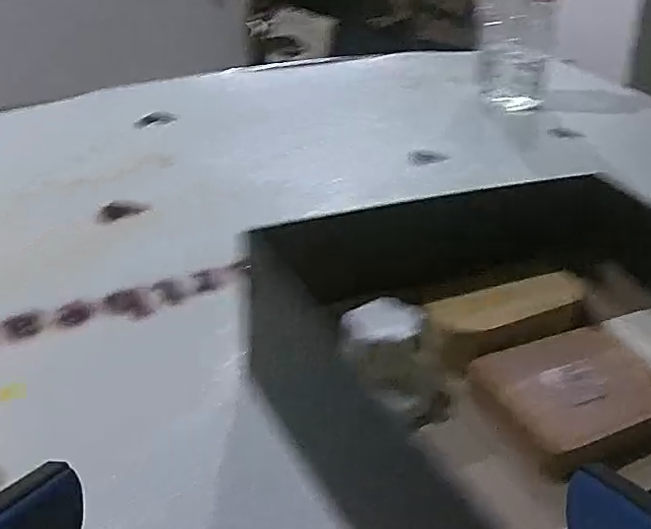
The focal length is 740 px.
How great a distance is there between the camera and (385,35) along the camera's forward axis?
52.55 inches

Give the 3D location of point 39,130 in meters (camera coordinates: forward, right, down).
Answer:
(0.565, -0.233, -0.111)

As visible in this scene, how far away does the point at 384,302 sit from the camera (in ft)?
0.982

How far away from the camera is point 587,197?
0.363 m

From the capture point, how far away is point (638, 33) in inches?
69.18

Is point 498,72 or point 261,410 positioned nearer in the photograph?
point 261,410

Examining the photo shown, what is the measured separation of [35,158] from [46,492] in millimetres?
449

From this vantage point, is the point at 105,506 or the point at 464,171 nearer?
the point at 105,506

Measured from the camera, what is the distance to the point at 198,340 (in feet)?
1.099

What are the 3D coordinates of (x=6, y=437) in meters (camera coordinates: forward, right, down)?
(0.270, -0.128, 0.068)

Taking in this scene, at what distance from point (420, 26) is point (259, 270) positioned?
1221 mm

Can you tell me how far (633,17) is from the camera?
5.718 ft

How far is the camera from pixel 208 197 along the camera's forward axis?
467mm

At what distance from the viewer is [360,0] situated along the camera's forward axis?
1.292 meters

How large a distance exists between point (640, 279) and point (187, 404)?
224 millimetres

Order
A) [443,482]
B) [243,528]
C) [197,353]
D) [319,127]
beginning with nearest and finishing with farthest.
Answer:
[443,482]
[243,528]
[197,353]
[319,127]

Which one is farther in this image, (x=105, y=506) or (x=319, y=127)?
(x=319, y=127)

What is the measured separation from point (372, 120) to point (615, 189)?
291mm

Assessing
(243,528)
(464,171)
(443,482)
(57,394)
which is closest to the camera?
(443,482)

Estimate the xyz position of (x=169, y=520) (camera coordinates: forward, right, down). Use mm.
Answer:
(243, -54, 89)

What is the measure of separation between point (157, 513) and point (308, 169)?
0.313 metres

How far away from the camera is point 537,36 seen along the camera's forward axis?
0.643 metres

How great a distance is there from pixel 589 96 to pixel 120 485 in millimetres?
652
